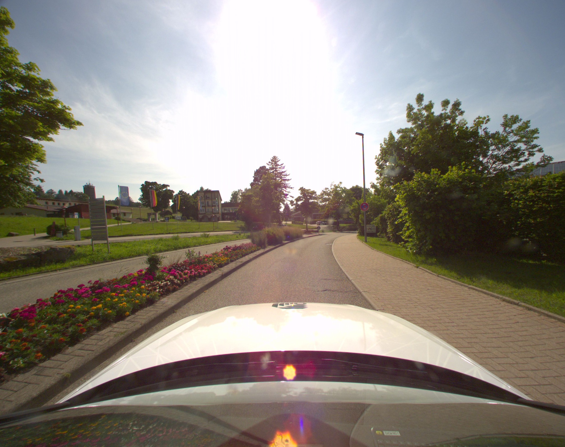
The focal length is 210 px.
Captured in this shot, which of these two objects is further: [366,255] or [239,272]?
[366,255]

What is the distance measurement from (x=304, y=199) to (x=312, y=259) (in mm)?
36837

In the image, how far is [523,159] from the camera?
10.6 m

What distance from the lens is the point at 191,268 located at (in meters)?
6.09

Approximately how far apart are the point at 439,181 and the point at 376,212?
16276 millimetres

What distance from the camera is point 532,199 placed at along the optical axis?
589cm

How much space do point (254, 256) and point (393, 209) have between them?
849cm

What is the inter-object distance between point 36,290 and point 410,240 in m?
11.7

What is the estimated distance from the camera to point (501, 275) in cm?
479

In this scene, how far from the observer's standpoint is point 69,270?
783cm

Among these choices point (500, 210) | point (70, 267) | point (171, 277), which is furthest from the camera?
point (70, 267)

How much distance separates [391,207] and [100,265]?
14727 mm

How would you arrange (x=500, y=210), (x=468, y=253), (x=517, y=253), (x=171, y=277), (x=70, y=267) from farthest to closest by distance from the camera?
(x=70, y=267), (x=468, y=253), (x=517, y=253), (x=500, y=210), (x=171, y=277)

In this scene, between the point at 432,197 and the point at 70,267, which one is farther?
the point at 70,267

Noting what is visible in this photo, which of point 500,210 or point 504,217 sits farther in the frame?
point 504,217

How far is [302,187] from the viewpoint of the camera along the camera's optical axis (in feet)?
152

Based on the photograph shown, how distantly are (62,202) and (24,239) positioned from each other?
62.1 metres

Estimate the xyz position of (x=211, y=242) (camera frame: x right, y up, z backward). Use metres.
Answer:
(-6.20, -1.64, -17.51)

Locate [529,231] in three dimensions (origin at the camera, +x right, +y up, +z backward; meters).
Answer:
(6.90, -0.25, -6.00)

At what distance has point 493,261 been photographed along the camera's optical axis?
6.09 meters

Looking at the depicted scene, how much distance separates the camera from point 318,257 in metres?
9.55

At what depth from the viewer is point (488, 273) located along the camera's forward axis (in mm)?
4985

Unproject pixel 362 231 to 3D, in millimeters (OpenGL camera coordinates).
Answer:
(8812, -1082, -24423)
